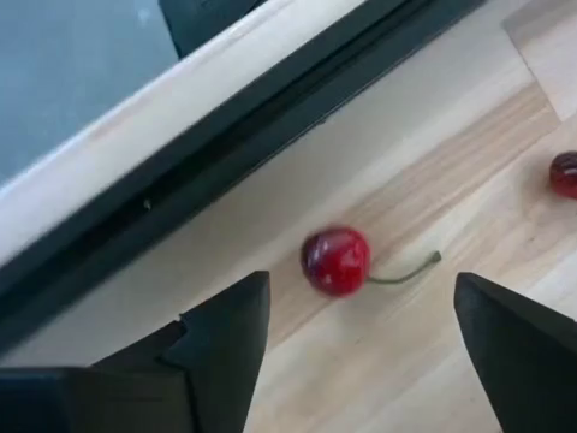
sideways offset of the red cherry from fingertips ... left: 8 millimetres
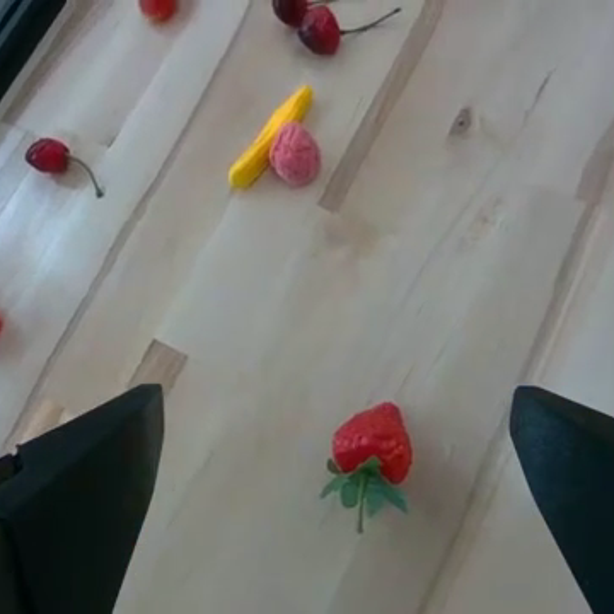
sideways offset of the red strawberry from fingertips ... right: 21 millimetres
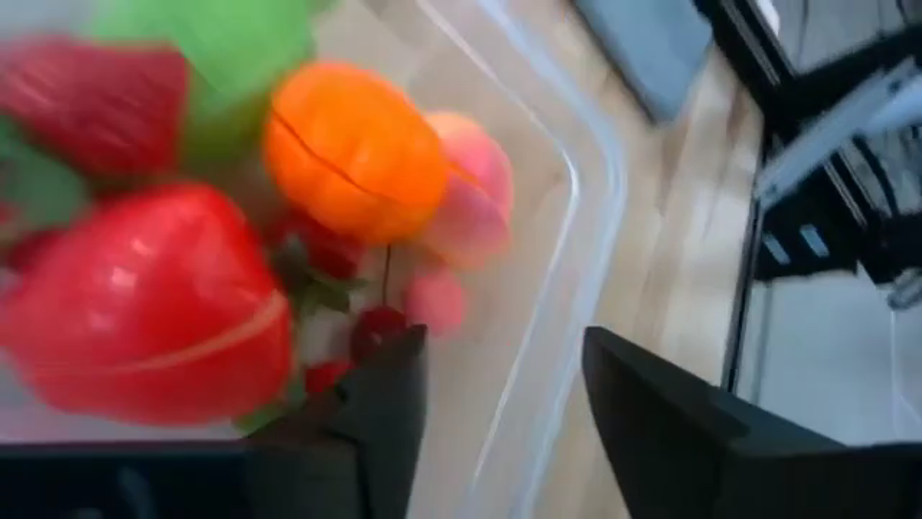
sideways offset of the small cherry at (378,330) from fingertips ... left: 41 millimetres
